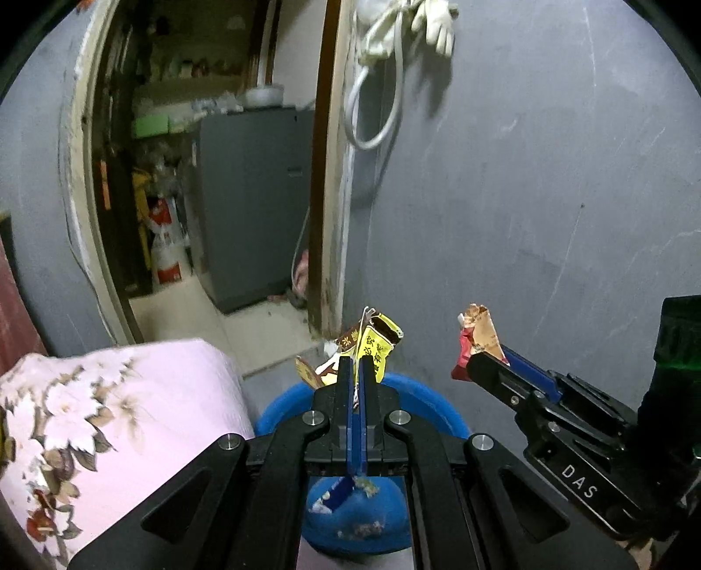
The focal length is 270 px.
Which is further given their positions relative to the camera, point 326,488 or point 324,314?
point 324,314

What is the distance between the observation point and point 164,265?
4.075 feet

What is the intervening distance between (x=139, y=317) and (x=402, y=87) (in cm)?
147.1

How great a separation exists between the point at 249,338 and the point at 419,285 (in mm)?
697

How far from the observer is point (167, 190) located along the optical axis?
1.159 metres

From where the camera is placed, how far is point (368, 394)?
9.2 cm

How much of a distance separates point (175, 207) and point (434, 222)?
136.8cm

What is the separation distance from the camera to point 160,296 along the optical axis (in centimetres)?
119.4

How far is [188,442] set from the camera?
0.559 ft

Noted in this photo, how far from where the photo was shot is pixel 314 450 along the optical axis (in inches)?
2.68

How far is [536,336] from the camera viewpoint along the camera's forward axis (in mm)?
510

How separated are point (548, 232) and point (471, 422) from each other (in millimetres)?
607

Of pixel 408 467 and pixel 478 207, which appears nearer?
pixel 408 467

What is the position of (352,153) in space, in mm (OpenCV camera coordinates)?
(2, -414, 710)

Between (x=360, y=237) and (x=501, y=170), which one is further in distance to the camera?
(x=360, y=237)

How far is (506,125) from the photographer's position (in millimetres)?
422

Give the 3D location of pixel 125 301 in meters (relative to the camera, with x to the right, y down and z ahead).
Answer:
(-0.658, 0.019, 0.577)
